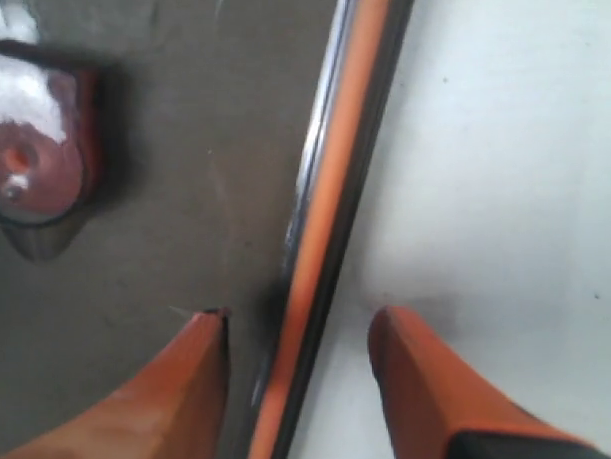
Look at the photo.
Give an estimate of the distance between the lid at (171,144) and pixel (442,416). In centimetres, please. Estimated: 8.6 cm.
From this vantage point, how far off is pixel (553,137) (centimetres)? Roughly 11.7 cm from the viewpoint.
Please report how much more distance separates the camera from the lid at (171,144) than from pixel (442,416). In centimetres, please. 4.5 cm, approximately.
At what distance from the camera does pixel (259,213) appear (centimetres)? It's roughly 12.8 cm from the lens.
